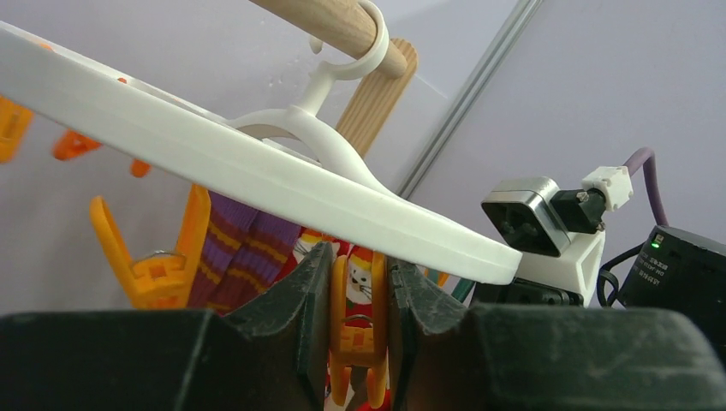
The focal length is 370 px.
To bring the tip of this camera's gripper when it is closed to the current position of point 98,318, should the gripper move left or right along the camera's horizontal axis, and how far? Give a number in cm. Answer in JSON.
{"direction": "left", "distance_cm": 2.2}

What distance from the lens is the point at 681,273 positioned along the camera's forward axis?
20.2 cm

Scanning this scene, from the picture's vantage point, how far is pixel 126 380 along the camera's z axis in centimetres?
3.0

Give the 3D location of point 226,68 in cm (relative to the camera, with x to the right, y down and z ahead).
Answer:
(-17.3, -17.7, 46.8)

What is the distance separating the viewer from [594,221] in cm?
19.0

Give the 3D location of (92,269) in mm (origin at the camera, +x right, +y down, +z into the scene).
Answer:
(-375, 85, 507)

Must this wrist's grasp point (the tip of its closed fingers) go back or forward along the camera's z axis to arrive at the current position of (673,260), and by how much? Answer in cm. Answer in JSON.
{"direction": "forward", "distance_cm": 5.5}

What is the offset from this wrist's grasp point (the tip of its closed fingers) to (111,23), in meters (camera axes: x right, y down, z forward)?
(-0.251, -0.204, 0.220)

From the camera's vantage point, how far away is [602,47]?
28.08 inches

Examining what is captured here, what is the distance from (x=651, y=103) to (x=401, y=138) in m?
0.459

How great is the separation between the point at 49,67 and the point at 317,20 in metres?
0.130

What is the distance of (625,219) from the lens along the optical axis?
65.7cm

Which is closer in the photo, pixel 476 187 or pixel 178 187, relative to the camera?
pixel 178 187

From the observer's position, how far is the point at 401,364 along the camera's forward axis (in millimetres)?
80

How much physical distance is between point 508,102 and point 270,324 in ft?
2.773

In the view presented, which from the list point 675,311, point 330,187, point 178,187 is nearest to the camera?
point 330,187

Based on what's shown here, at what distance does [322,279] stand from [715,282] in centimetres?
21.3

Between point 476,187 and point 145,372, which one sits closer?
point 145,372

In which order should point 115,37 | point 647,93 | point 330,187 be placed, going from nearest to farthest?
1. point 330,187
2. point 115,37
3. point 647,93

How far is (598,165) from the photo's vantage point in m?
0.691

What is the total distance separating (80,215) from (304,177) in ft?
1.622

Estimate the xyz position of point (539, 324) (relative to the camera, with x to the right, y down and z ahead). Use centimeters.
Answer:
(1.6, 1.1, 3.3)

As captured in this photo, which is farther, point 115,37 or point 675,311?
point 115,37

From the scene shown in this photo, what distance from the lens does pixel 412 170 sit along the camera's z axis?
893 millimetres

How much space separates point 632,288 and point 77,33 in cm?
51.2

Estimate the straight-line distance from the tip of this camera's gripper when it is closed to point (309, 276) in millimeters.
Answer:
46

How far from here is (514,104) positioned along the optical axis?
79.6 centimetres
